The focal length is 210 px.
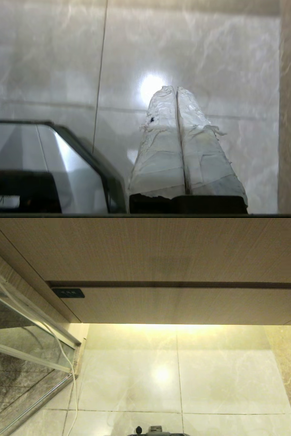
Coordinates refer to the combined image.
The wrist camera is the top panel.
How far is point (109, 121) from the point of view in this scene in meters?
0.630

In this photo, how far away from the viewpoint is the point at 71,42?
64.9cm

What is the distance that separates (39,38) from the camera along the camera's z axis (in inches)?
25.73

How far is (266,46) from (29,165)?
2.254 ft

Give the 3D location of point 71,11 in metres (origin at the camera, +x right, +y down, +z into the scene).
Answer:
(-0.224, -0.298, 0.655)

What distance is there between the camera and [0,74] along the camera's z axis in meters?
0.652

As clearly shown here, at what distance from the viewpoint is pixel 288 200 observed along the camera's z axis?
55.3 centimetres

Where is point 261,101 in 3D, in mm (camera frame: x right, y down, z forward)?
(344, -23, 612)

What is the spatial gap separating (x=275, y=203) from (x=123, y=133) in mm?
486

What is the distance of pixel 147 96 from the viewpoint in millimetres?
638

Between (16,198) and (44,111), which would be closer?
(16,198)

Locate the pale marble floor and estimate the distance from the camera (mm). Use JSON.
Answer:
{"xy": [43, 52], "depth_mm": 650}

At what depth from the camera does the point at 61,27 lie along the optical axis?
65.3cm

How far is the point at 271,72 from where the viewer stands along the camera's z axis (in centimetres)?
61.7

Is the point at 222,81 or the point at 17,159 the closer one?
the point at 17,159

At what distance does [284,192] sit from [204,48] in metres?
0.470

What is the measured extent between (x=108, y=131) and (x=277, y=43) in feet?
1.894
